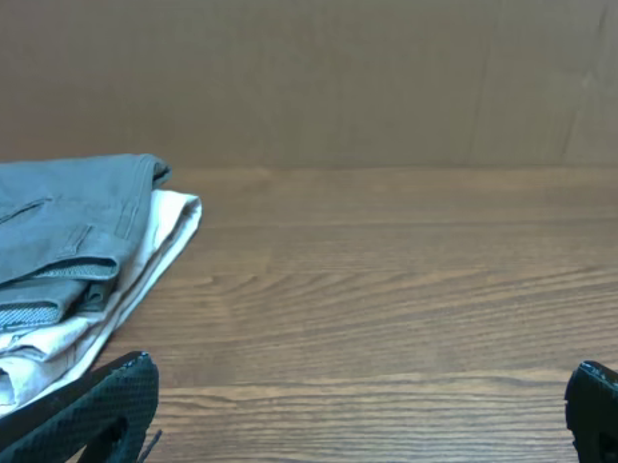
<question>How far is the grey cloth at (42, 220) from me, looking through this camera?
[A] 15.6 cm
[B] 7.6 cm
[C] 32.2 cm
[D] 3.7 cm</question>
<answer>[C]</answer>
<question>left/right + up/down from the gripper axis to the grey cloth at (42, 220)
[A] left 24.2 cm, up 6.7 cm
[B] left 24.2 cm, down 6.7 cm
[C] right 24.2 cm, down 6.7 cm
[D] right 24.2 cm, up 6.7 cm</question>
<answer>[B]</answer>
